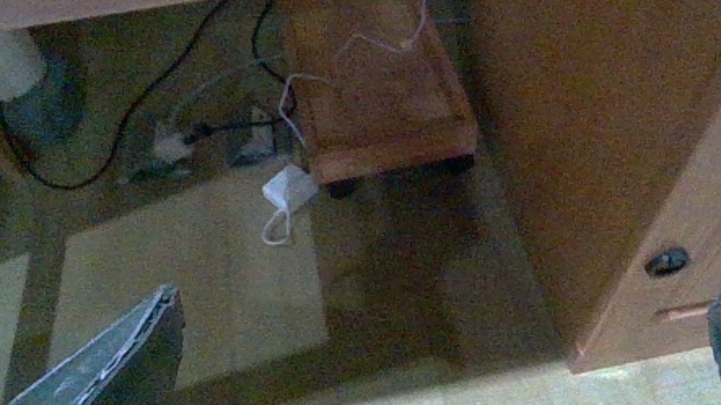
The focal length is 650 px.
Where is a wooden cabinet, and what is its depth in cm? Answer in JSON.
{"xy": [713, 95], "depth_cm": 43.3}
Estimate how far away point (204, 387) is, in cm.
82.3
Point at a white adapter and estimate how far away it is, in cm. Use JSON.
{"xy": [287, 195], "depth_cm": 100.4}
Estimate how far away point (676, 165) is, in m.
0.49
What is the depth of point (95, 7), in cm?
26.6
